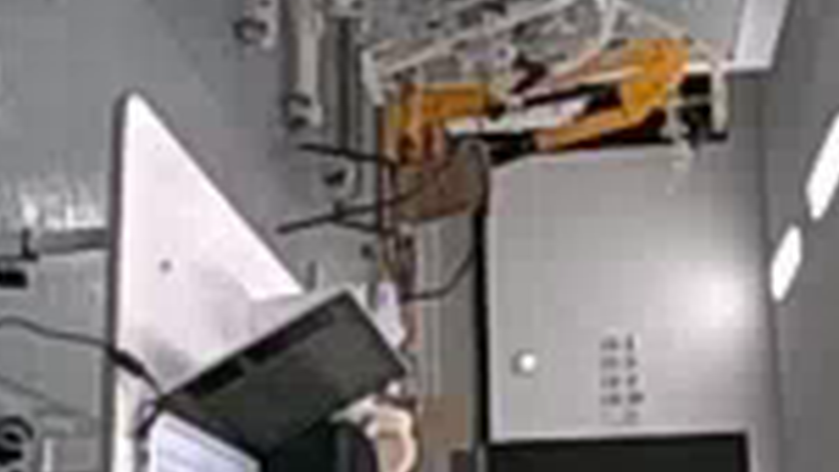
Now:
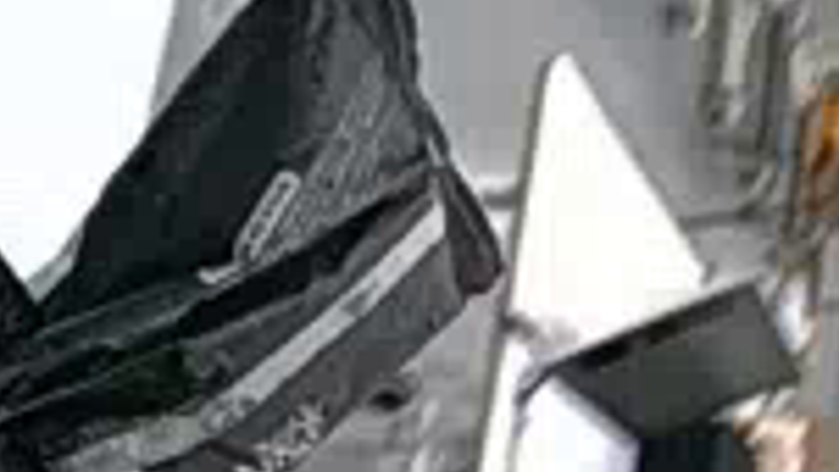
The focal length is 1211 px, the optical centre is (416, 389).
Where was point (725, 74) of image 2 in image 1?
[300, 83]
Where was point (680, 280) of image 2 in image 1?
[280, 291]
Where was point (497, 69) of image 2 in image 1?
[77, 91]
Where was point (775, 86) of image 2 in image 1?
[349, 90]
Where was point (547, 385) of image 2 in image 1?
[162, 419]
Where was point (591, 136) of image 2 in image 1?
[175, 167]
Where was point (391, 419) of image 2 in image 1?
out of view
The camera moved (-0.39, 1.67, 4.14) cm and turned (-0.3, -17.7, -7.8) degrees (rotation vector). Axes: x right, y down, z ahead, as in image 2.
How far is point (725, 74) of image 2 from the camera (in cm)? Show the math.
Same point in image 1: (300, 83)
Lens distortion: small
With the camera's turn undone = (300, 83) rotated by (0.3, 17.7, 7.8) degrees = (722, 82)
Shift in y = 82 - 74 = 8 px, too small to triangulate
Depth ≈ 456.2 cm
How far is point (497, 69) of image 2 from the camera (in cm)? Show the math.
Same point in image 1: (77, 91)
Lens distortion: small
With the camera's turn undone = (77, 91) rotated by (0.3, 17.7, 7.8) degrees = (501, 77)
Shift in y = 77 - 69 = 8 px, too small to triangulate
Depth ≈ 281.7 cm
